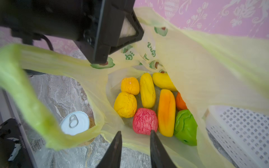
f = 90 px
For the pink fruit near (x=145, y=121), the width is 6.3 centimeters.
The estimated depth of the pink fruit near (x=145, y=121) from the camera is 22.9 centimeters.
